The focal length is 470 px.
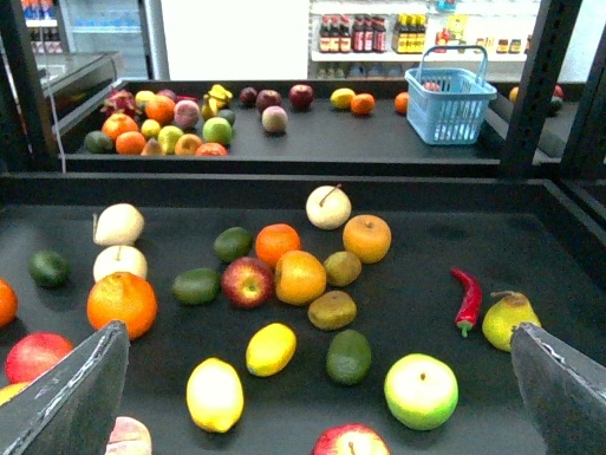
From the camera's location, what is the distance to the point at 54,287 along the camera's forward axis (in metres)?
0.761

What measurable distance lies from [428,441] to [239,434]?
21.8 cm

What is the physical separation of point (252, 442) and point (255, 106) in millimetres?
1501

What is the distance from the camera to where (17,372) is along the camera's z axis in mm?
526

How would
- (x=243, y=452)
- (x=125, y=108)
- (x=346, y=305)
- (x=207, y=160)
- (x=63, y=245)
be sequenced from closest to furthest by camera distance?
(x=243, y=452) → (x=346, y=305) → (x=63, y=245) → (x=207, y=160) → (x=125, y=108)

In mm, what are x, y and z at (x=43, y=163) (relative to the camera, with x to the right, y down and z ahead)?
(-576, -142, 1009)

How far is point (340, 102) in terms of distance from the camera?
6.060 ft

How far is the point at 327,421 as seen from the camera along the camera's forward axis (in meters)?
0.562

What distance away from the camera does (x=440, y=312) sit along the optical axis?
2.421ft

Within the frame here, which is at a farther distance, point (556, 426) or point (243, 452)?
point (243, 452)

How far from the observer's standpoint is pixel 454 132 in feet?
4.760

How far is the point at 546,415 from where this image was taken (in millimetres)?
91

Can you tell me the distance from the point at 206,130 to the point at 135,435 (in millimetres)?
1083

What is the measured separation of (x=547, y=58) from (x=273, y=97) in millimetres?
1101

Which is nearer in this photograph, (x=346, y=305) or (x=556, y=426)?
(x=556, y=426)

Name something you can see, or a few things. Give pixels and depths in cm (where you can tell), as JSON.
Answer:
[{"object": "chili", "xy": [467, 300], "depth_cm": 74.1}, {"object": "pear", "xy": [510, 318]}, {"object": "avocado", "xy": [349, 356], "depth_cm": 60.2}, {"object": "green apple", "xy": [419, 389], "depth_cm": 54.6}]

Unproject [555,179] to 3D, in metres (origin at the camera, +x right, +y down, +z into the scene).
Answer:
(0.572, -0.110, 1.094)

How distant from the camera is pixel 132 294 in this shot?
64.1 centimetres
